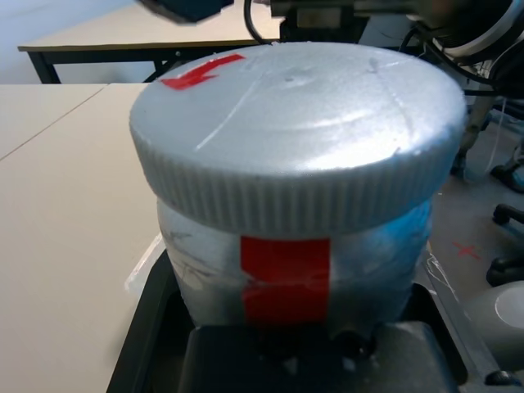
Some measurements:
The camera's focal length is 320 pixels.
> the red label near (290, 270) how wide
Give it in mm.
Around 14 millimeters across.
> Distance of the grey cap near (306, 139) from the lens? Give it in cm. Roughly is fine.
The grey cap near (306, 139) sits about 5 centimeters away.
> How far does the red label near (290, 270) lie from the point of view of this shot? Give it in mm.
It's 60 millimeters away.
